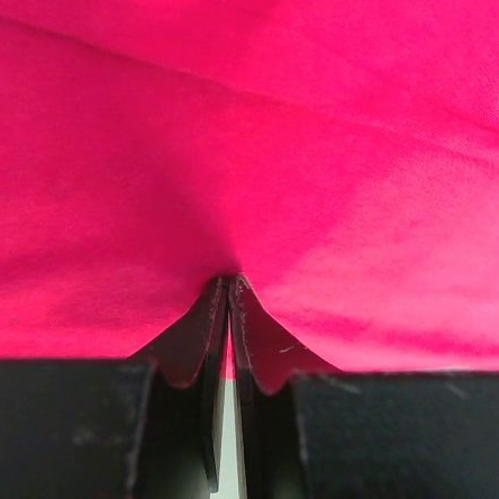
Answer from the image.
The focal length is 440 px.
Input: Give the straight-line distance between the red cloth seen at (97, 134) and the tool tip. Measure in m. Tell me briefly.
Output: roughly 0.068 metres
